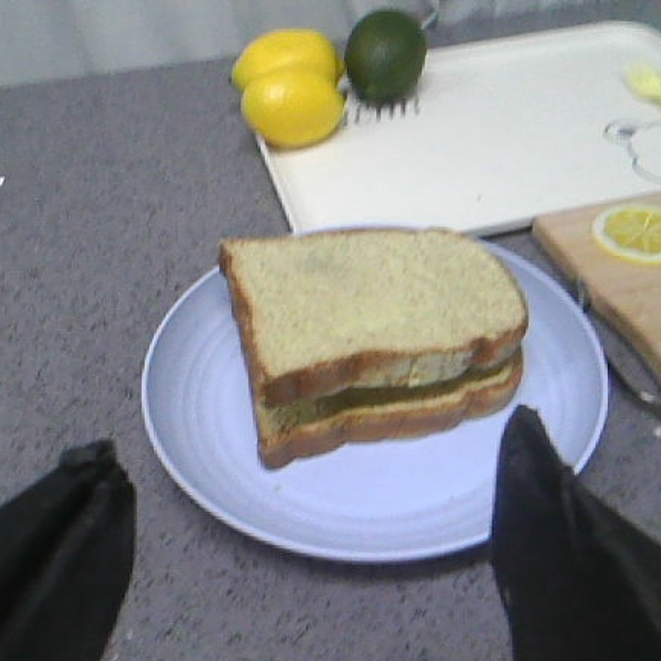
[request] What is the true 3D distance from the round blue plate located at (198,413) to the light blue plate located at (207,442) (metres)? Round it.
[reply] approximately 0.02 m
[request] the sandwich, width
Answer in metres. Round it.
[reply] approximately 0.14 m
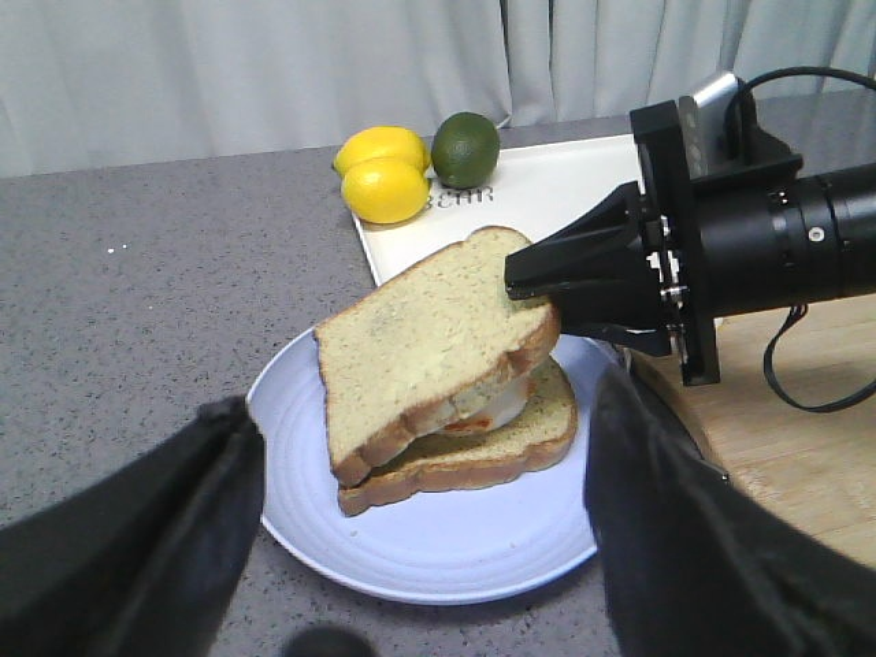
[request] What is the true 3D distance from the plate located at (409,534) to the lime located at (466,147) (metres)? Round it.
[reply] approximately 0.39 m
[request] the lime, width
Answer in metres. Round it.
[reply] approximately 0.06 m
